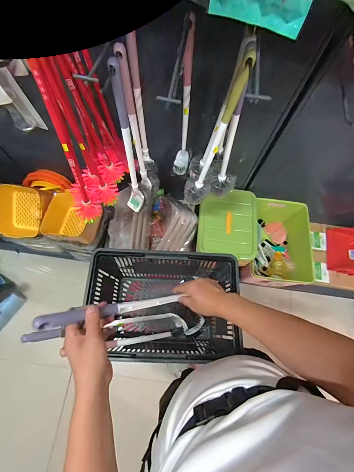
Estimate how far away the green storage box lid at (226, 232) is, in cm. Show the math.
Endpoints: (241, 190), (241, 266)
True size ~ 36.2 cm
Apparent size = 266 - 190 = 76 px
Focal length ~ 230 px
Distance from the camera = focal length * true size / apparent size = 230 * 36.2 / 76 = 109.6 cm
